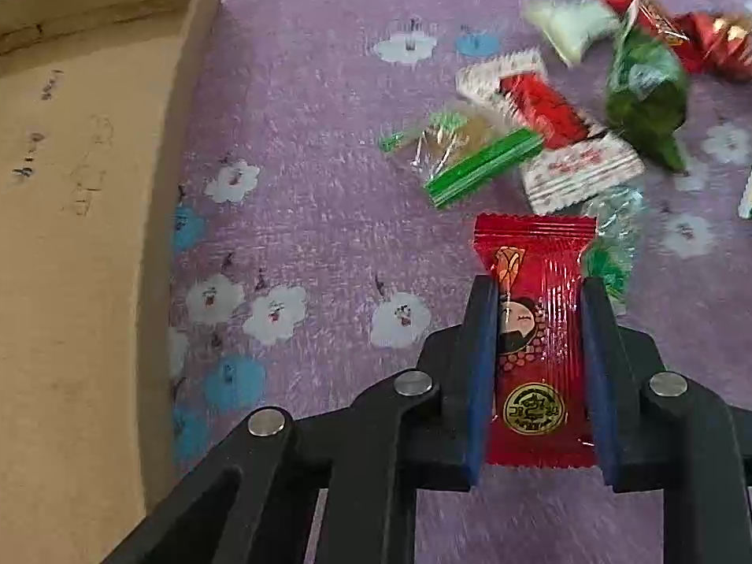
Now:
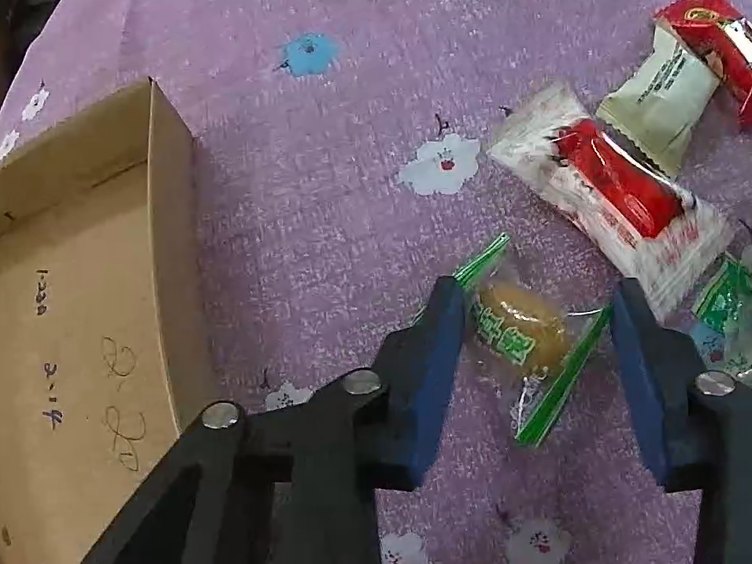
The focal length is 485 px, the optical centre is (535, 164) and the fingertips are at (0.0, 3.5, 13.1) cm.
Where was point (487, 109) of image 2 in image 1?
[449, 22]
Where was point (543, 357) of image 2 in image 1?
[469, 131]
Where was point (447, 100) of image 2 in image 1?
[422, 12]
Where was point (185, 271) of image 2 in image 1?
[189, 82]
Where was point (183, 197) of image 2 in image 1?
[203, 36]
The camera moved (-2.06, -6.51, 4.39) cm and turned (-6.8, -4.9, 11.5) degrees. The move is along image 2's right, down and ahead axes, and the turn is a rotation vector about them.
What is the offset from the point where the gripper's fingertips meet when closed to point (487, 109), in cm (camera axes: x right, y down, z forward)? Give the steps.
Same point in image 1: (449, 22)
Lens distortion: small
Without the rotation = (449, 22) rotated by (6.8, 4.9, -11.5) degrees = (455, -23)
Shift in y = -23 − 109 = -132 px
Pixels from centre = -23 − 164 = -187 px
Depth = (focal length × move down − pixels from centre × move ahead) ÷ shift = (485 × (-6.51) − (-187) × 4.39) ÷ (-132) = (-3157.35 − (-820.93)) ÷ (-132) = -2336.42 ÷ (-132) = 17.7 cm
Right of the camera = (x − centre x) × depth ÷ focal length = (487 − 535) × 17.7 ÷ 485 = -1.8 cm
Down from the camera = (y − centre y) × depth ÷ focal length = (109 − 164) × 17.7 ÷ 485 = -2.0 cm
From the fingertips = (right, down, depth) − fingertips = (-1.8, -2.0, 17.7) − (0.0, 3.5, 13.1) = (-1.8, -5.5, 4.6) cm
Between the fingers? no
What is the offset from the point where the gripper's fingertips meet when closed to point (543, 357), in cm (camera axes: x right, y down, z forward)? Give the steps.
Same point in image 1: (469, 131)
Lens distortion: small
Without the rotation = (469, 131) rotated by (6.8, 4.9, -11.5) degrees = (499, 83)
Shift in y = 83 − 357 = -274 px
Pixels from centre = 83 − 164 = -81 px
Depth = (focal length × move down − pixels from centre × move ahead) ÷ shift = (485 × (-6.51) − (-81) × 4.39) ÷ (-274) = (-3157.35 − (-355.59)) ÷ (-274) = -2801.76 ÷ (-274) = 10.2 cm
Right of the camera ≈ 0.2 cm
Down from the camera ≈ 4.3 cm
From the fingertips = (right, down, depth) − fingertips = (0.2, 4.3, 10.2) − (0.0, 3.5, 13.1) = (0.2, 0.8, -2.9) cm
Between the fingers? maybe
